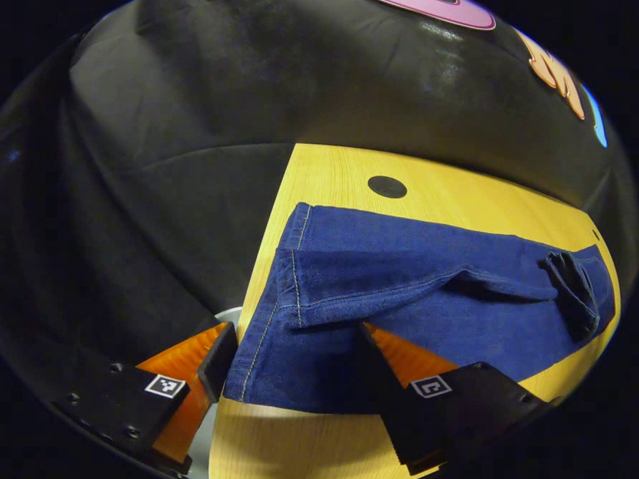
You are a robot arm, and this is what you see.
Prompt: I'd like to know which is nearer the camera: the cuffs at <276, 321> or point <160, 288>.
Response: the cuffs at <276, 321>

Prompt: Find the depth of the yellow wooden table at <333, 170>.
Response: about 32.0cm

Prompt: Measure how far the yellow wooden table at <333, 170> and the cuffs at <276, 321> are from each other.
Response: about 25.4cm

Prompt: Tell me the distance from the viewpoint to the jeans at <413, 292>.
Response: about 16.0cm

Prompt: Quick one: depth of point <405, 367>?
Response: about 8.6cm

Prompt: Distance between point <471, 225> and the jeans at <413, 292> please
Response: about 17.6cm

Prompt: Camera distance of point <382, 366>?
Response: about 9.1cm

Prompt: Say the depth of point <292, 334>.
Response: about 14.0cm

